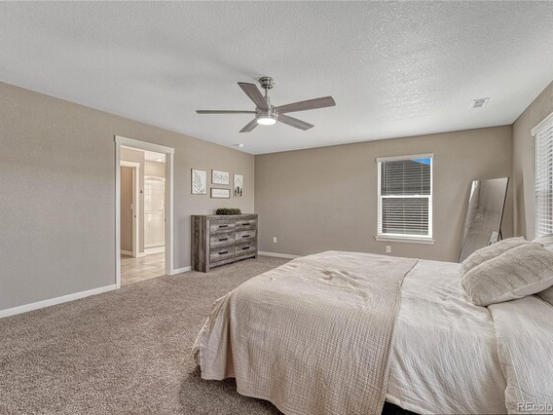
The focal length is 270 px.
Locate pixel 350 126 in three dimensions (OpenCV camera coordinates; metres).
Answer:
(1.14, -1.27, 4.25)

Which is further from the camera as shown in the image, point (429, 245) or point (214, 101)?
point (429, 245)

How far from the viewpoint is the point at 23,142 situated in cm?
288

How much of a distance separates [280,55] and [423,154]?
11.7ft

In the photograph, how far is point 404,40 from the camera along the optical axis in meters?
2.07

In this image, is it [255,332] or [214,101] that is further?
[214,101]

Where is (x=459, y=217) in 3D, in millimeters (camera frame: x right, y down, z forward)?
(2989, 168, 4541)

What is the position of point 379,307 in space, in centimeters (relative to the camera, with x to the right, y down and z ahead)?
(56, 55, 150)

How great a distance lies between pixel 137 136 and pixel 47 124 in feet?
3.69

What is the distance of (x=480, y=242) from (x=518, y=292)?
309cm

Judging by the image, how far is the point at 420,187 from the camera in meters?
4.90

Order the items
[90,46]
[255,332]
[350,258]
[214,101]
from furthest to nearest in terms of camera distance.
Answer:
[214,101] > [350,258] > [90,46] > [255,332]

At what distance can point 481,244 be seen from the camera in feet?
13.3

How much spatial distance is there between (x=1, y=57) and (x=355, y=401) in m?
3.65

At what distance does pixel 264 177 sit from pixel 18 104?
4460mm

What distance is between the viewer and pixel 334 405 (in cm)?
133

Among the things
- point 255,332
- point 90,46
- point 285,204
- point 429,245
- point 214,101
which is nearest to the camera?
point 255,332

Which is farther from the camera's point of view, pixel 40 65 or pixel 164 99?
pixel 164 99

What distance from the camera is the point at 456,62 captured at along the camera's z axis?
2375 millimetres

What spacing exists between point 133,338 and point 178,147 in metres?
3.26

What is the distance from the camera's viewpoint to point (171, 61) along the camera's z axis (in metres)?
2.35

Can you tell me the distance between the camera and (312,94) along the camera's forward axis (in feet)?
9.92

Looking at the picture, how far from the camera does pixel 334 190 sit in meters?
5.61
